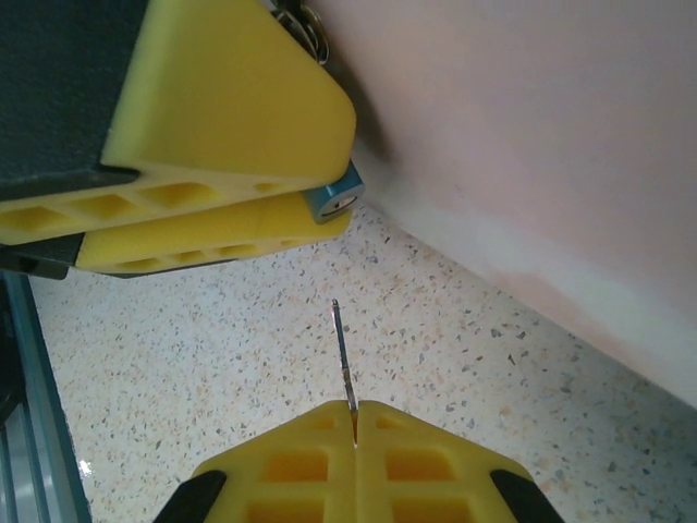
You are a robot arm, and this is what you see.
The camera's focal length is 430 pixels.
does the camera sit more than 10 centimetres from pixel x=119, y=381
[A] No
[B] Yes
B
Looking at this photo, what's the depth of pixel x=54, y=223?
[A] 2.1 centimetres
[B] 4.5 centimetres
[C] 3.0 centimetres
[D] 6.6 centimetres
D
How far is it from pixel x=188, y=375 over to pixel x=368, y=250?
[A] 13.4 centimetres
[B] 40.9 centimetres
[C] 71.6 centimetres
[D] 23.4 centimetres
A
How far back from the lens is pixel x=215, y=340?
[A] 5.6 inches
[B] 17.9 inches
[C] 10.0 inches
C
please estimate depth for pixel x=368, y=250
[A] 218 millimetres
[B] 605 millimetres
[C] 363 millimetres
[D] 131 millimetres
A
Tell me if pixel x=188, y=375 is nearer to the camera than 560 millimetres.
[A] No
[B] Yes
B
